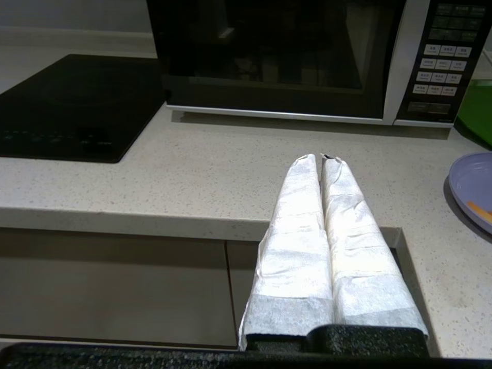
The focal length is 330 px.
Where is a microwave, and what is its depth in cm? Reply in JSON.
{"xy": [315, 56], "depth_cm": 49.0}
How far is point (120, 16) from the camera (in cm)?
80.2
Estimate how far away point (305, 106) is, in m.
0.54
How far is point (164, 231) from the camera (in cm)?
40.6
